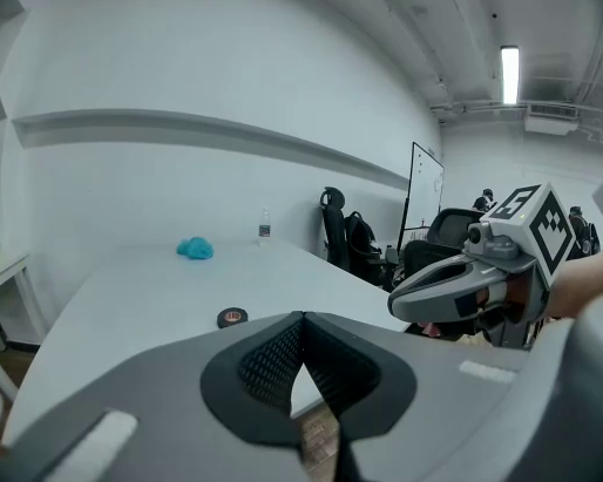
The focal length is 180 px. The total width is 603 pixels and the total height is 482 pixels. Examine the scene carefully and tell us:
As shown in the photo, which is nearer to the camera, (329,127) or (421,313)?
(421,313)

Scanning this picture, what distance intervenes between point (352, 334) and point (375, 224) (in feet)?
7.393

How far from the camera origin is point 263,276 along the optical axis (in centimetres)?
66.0

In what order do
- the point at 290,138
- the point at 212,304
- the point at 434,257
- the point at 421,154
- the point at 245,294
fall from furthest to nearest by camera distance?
the point at 421,154, the point at 290,138, the point at 434,257, the point at 245,294, the point at 212,304

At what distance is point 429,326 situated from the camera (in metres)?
0.152

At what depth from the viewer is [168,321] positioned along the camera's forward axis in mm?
351

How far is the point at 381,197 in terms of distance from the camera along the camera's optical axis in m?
2.075

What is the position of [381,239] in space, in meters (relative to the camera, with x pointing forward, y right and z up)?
(2.287, 1.091, 0.010)

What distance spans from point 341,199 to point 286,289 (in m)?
0.834

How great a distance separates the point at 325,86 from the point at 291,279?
1.496 meters

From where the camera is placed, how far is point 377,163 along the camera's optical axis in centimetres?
168.3

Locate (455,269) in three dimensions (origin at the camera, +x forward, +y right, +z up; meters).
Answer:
(0.161, 0.172, -0.033)

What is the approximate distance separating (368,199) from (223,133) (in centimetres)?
161.6

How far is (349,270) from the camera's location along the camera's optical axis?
1.325m

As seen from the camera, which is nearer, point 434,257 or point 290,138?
point 434,257

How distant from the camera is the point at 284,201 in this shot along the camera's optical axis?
52.52 inches

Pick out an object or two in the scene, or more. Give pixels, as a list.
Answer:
- pale strip (87,459)

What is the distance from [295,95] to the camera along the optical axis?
1.027 meters
